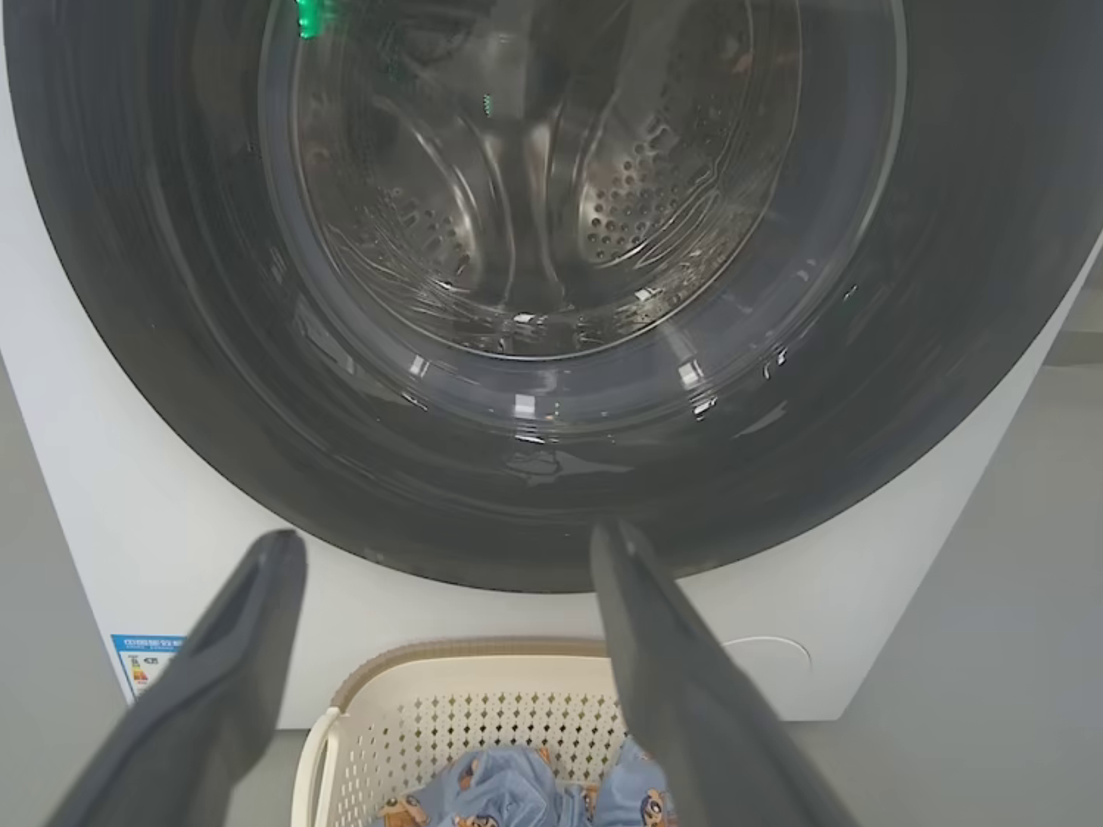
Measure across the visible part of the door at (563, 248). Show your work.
Physical size ≈ 45.9 cm
Edges: (56, 248), (1090, 248)
Size in the image = 1090 - 56 = 1034 px
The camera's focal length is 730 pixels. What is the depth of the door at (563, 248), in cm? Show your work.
Distance = focal length · physical size / size in the image = 730 · 45.9 / 1034 = 32.4 cm
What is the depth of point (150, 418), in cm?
39.7
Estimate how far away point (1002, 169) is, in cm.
30.9
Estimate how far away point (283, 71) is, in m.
0.317
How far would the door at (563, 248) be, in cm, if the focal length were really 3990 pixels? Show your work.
Distance = focal length · physical size / size in the image = 3990 · 45.9 / 1034 = 177.1 cm
